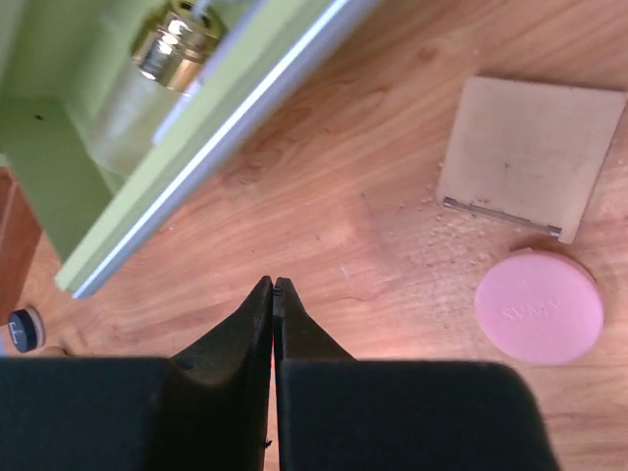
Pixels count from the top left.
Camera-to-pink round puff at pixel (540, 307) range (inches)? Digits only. 8.0
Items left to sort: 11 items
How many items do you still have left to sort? I have 11 items left to sort.
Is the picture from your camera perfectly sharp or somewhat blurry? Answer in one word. Blurry
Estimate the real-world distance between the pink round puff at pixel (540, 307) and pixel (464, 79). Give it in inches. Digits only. 4.7
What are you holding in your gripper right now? I don't appear to be holding anything in my gripper.
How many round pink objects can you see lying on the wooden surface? There is one round pink object on the wooden surface.
